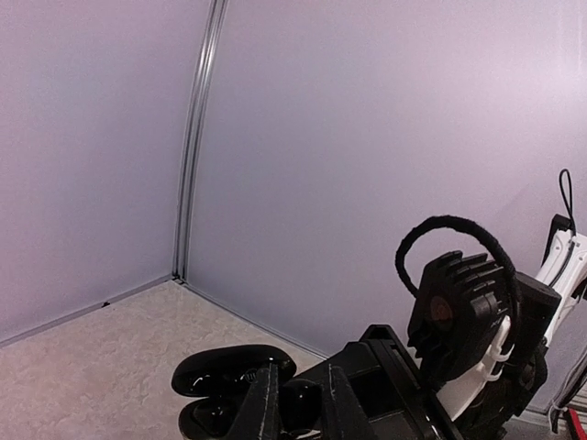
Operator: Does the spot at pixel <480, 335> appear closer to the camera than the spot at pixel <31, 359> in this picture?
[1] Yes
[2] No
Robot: 1
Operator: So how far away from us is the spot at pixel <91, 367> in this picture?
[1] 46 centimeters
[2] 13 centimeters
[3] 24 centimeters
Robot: 1
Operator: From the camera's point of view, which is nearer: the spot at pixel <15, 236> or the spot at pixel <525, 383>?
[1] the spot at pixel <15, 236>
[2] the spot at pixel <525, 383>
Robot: 2
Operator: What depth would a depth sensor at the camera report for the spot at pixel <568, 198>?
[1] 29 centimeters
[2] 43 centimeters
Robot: 2
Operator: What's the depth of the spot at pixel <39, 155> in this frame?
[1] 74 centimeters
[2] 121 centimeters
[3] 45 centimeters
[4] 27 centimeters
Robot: 3
